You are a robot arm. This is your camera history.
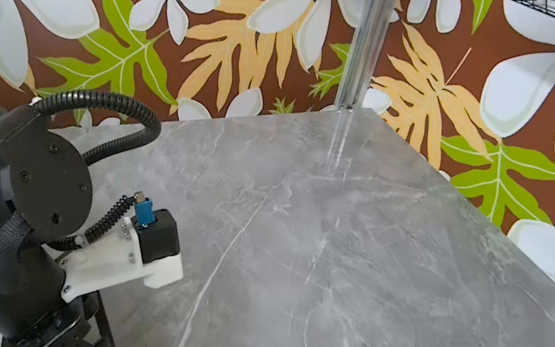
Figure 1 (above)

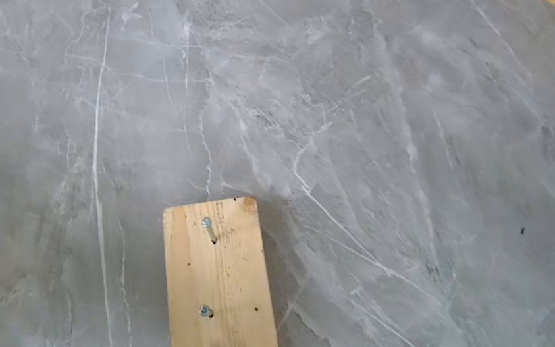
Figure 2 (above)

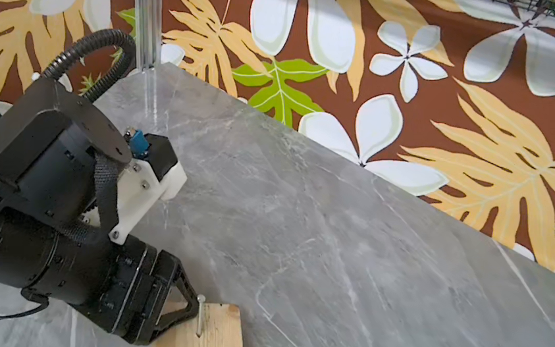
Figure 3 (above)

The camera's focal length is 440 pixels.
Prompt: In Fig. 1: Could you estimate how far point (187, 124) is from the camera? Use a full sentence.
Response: The distance from the camera to point (187, 124) comes out to 71 cm.

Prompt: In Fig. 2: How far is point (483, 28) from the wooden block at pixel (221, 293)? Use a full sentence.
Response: The real-world distance between point (483, 28) and the wooden block at pixel (221, 293) is approximately 35 cm.

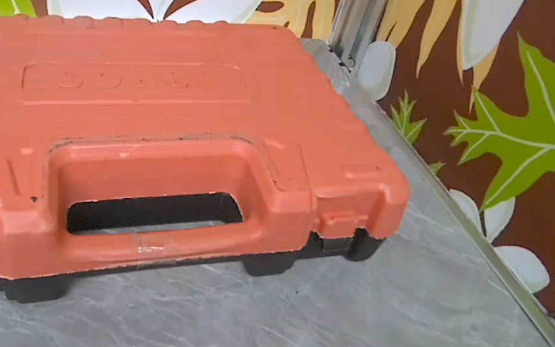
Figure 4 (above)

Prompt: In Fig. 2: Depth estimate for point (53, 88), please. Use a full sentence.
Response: The estimated depth of point (53, 88) from the camera is 44 cm.

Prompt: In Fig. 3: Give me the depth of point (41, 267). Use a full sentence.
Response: In camera coordinates, point (41, 267) has a depth of 27 cm.

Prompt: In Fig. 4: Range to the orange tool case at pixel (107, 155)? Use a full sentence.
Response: The distance from the camera to the orange tool case at pixel (107, 155) is 20 cm.

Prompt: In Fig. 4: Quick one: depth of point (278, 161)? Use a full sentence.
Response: The camera sees point (278, 161) at a depth of 23 cm.

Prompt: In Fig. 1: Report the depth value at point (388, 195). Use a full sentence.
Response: The distance between the lens and point (388, 195) is 67 cm.

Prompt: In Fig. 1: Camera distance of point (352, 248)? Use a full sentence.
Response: The range from the camera to point (352, 248) is 57 cm.

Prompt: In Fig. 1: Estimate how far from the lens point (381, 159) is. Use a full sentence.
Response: The camera is separated from point (381, 159) by 74 cm.

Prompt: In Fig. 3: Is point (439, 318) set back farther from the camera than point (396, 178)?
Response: no

